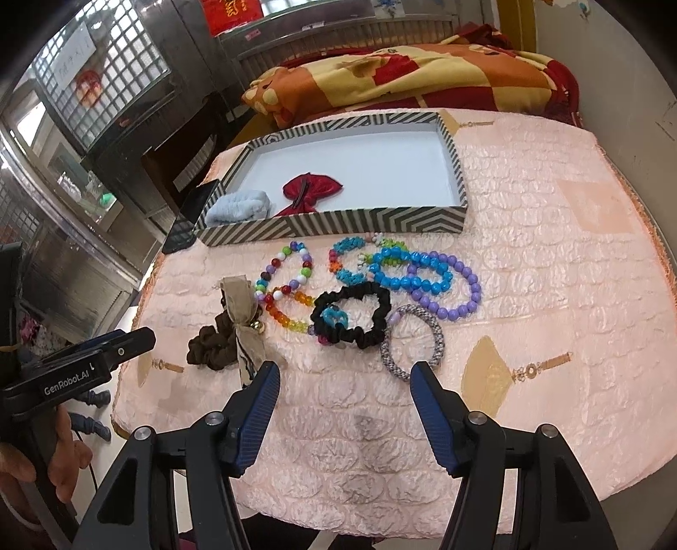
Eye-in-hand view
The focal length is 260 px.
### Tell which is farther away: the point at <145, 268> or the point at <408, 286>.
The point at <145, 268>

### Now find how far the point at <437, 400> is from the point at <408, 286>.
14.1 centimeters

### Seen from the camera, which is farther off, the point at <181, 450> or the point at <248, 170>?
The point at <248, 170>

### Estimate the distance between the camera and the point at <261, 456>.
18.4 centimeters

